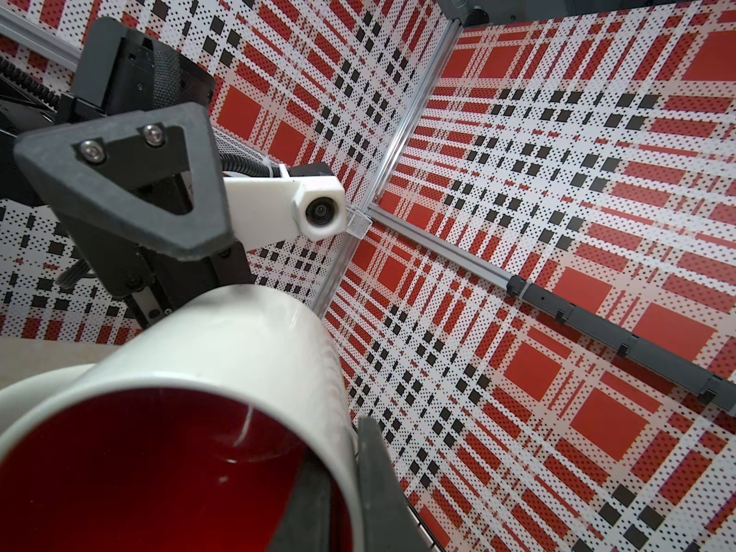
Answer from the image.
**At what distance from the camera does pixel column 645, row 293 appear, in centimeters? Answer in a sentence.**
The distance between the lens and pixel column 645, row 293 is 48.8 cm.

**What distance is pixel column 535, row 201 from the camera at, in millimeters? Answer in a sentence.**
Measured from the camera, pixel column 535, row 201 is 610 mm away.

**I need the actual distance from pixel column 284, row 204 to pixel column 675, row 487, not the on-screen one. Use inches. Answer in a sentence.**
Between pixel column 284, row 204 and pixel column 675, row 487, the distance is 23.6 in.

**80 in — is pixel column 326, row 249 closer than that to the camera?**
yes

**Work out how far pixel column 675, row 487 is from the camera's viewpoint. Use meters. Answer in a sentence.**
Looking through the camera, pixel column 675, row 487 is about 0.440 m away.

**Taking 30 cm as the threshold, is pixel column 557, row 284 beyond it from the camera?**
yes

